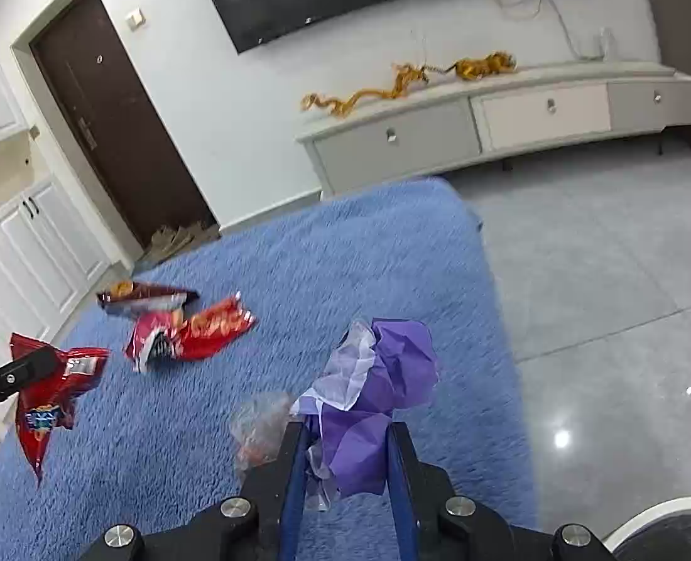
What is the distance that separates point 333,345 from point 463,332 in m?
0.084

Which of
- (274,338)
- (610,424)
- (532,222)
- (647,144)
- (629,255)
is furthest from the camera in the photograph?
(647,144)

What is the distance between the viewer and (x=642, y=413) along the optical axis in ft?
1.721

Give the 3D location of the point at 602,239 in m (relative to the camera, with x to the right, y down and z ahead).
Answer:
(0.751, -0.147, 0.953)

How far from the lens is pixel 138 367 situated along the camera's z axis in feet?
1.039

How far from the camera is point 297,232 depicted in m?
0.414

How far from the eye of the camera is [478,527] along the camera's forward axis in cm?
6.4

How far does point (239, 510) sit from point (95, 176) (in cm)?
291.2

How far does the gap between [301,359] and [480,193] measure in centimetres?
134.9

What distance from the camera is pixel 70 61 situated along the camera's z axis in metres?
1.789

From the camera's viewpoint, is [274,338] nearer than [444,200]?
Yes

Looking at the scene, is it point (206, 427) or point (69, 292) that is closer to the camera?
point (206, 427)

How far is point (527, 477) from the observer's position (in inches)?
5.42

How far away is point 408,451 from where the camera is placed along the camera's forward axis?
0.321ft

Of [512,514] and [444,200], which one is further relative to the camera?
[444,200]

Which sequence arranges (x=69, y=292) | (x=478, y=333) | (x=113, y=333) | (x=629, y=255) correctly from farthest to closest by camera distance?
(x=69, y=292) > (x=629, y=255) > (x=113, y=333) > (x=478, y=333)

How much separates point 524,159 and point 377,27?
0.854 meters

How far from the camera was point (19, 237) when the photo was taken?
1.670 meters

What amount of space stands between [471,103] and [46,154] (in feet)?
8.430

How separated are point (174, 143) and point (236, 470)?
5.902 feet

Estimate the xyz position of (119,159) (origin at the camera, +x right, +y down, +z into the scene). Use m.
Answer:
(-1.515, -0.879, 2.222)

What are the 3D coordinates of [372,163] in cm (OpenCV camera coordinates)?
(9.8, -44.0, 140.4)

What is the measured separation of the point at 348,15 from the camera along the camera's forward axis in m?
1.306
